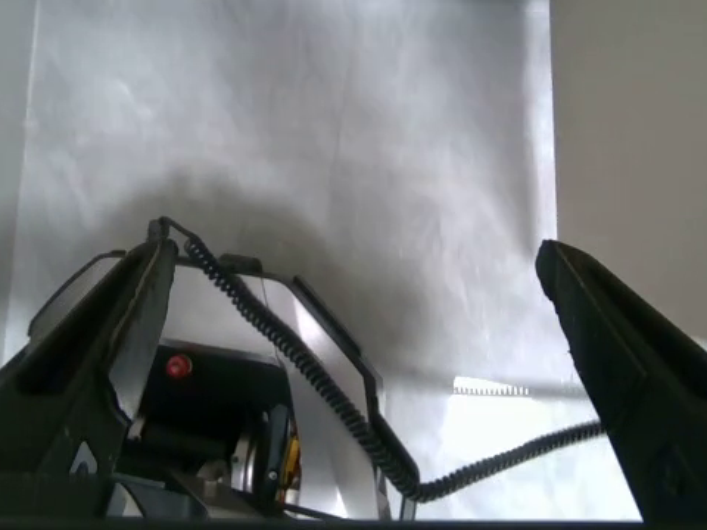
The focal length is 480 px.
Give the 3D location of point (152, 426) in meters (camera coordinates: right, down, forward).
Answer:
(-0.249, 0.199, 0.577)

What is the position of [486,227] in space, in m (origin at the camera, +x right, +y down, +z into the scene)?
(0.201, -0.057, 0.744)

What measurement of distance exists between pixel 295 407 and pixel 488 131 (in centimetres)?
49.3

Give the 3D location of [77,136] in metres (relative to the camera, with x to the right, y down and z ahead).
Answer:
(-0.481, -0.225, 0.801)

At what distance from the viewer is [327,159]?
0.762 m

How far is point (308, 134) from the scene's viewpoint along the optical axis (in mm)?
765

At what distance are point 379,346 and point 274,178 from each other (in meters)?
0.318

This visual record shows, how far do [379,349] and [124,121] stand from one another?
575 mm

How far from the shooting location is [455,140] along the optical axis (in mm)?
743

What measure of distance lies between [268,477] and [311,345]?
16.6 cm

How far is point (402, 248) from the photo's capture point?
2.481ft

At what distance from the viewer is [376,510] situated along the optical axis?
521mm

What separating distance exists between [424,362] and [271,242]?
0.311 metres

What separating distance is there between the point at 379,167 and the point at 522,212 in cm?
22.6

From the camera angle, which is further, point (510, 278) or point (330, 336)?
point (510, 278)

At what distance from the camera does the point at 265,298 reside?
531 mm

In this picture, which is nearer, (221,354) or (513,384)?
(221,354)

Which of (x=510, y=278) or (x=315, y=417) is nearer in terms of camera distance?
(x=315, y=417)

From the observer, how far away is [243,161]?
2.544 feet

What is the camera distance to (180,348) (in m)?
0.552

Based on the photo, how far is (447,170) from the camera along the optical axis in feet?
2.447
